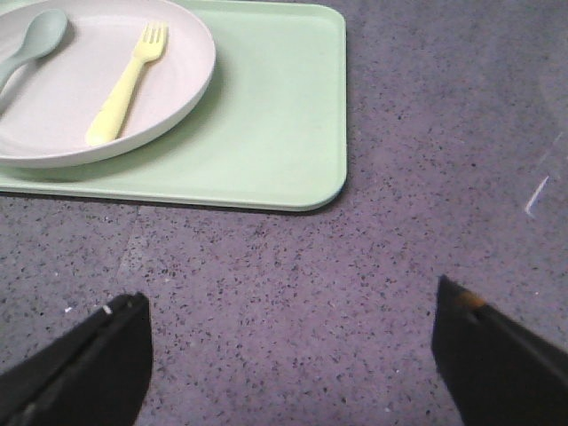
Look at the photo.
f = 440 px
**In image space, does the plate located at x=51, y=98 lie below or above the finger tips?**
above

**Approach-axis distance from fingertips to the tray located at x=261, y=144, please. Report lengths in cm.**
23.0 cm

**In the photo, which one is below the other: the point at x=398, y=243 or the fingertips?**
the fingertips

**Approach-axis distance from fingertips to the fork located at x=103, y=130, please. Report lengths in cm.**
23.4 cm

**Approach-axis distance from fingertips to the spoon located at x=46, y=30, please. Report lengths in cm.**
34.1 cm

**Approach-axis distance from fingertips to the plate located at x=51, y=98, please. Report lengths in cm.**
27.5 cm

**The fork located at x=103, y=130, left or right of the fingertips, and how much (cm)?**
14.0 cm left

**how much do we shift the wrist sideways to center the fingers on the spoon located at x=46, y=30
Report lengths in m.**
0.224 m left

